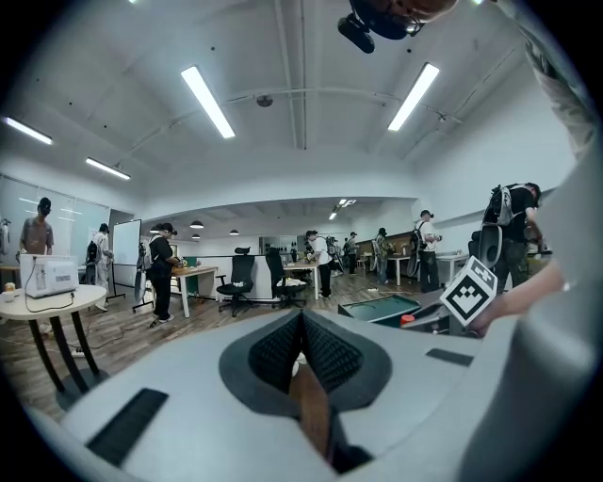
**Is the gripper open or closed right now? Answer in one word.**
Closed

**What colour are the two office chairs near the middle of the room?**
They are black

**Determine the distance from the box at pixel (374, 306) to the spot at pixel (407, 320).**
~19 centimetres

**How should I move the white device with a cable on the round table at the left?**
Unplug its cable, then lift with both hands

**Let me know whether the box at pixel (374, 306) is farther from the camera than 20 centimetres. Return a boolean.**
True

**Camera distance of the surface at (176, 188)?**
~306 centimetres

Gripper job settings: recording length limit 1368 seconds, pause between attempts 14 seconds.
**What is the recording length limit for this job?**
The recording length limit is 1368 seconds.

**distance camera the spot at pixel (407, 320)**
~24 centimetres

